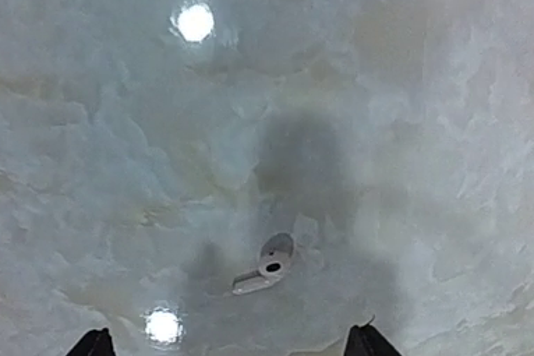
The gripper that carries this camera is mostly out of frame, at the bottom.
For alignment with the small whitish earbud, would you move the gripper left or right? right
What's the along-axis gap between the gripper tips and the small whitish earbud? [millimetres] 105
